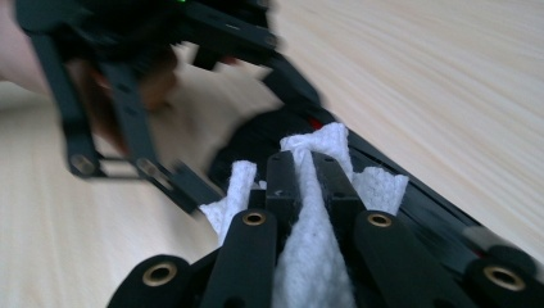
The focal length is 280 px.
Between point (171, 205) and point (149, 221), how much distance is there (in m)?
0.014

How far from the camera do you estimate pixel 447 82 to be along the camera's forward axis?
0.661 feet

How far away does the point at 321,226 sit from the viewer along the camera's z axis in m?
0.074

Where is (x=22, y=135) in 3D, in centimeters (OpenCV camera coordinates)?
(-18.6, -1.4, 20.7)

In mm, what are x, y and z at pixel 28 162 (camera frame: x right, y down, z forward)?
(-167, 6, 190)

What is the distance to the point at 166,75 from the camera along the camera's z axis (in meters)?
0.166

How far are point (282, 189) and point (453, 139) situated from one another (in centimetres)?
14.3

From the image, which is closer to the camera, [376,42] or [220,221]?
[220,221]

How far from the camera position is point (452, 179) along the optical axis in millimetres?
153

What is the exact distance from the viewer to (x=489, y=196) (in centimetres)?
14.5

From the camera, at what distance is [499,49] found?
0.219 m

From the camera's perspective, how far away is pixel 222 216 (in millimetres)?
100

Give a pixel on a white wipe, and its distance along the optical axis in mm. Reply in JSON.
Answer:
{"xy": [308, 256], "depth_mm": 66}

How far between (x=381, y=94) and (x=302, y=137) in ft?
0.378

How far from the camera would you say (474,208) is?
0.142m

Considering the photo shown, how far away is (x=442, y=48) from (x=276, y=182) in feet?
0.731

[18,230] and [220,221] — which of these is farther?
[18,230]

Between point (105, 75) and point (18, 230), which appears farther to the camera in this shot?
point (18, 230)
